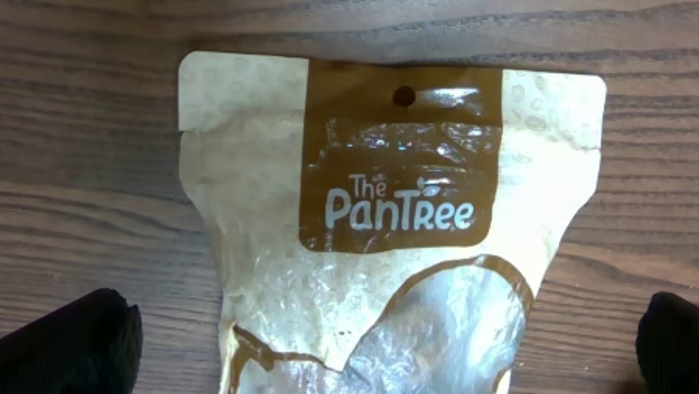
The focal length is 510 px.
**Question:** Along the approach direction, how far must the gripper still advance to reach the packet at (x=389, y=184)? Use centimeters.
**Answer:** About 7.8 cm

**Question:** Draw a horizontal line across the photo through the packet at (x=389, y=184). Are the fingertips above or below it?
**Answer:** Below

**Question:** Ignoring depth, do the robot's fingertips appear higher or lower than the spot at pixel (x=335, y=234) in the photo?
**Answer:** Lower

